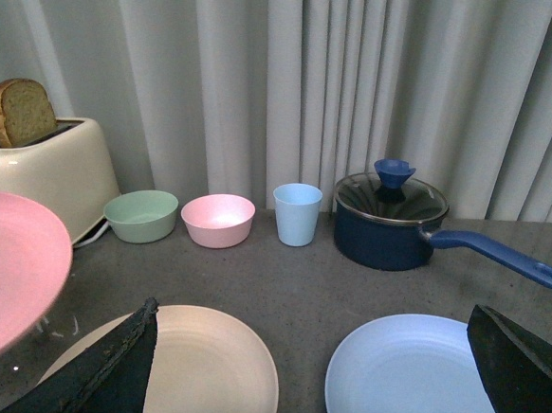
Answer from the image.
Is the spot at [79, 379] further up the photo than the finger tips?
No.
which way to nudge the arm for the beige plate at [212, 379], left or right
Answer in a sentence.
Relative to the gripper, the beige plate at [212, 379] is on the left.
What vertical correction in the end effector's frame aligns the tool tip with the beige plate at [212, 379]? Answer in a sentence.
The up/down offset of the beige plate at [212, 379] from the tool axis, in gripper coordinates, is 24.3 centimetres down.
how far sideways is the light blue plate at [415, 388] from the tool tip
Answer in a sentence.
The off-center distance of the light blue plate at [415, 388] from the gripper centerline is 12.9 centimetres to the right.
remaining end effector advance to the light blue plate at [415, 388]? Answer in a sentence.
The fingertips would come level with the light blue plate at [415, 388] after a forward move of 17.0 centimetres.
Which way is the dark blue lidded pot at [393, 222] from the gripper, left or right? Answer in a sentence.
The dark blue lidded pot at [393, 222] lies to the gripper's right.
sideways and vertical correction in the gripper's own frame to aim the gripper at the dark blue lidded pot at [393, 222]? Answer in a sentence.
The in-plane displacement from the gripper axis to the dark blue lidded pot at [393, 222] amounts to 14.2 centimetres to the right and 16.9 centimetres down.
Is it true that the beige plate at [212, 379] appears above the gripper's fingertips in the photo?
No.
